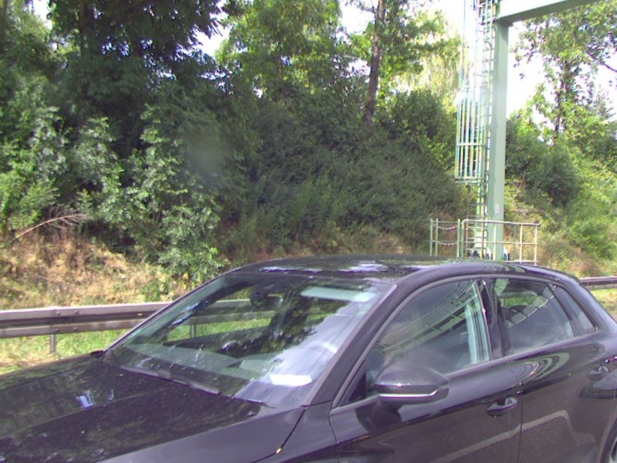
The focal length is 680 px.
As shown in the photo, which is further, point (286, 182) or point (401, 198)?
point (401, 198)

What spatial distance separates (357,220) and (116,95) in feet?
24.6

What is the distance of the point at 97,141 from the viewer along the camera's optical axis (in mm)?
12090

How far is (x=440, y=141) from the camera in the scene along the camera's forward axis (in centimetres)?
2249

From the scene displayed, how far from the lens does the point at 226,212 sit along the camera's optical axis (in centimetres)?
1507

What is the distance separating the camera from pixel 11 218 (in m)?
11.3

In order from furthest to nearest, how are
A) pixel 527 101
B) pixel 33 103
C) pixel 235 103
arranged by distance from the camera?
pixel 527 101 → pixel 235 103 → pixel 33 103

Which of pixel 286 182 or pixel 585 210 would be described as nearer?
pixel 286 182

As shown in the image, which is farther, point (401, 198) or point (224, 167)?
point (401, 198)

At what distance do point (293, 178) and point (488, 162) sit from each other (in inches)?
199

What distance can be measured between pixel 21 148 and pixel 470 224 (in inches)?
440

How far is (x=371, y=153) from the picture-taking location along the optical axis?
2028 cm

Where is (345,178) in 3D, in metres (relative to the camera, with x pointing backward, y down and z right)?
(-18.31, -1.35, 0.97)

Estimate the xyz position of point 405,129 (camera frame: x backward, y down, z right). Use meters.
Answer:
(-23.28, -3.30, 3.25)

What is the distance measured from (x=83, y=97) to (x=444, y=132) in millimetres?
13218

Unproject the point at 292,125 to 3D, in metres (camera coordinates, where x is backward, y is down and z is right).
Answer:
(-19.28, -2.85, -0.48)

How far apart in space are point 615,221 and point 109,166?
19.6 m

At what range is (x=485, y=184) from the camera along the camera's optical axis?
1764cm

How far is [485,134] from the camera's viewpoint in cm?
1755

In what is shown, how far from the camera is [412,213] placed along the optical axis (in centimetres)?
1968

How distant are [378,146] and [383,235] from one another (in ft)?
14.1

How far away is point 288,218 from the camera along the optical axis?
52.5ft

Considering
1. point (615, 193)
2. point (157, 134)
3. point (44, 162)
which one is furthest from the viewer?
point (615, 193)
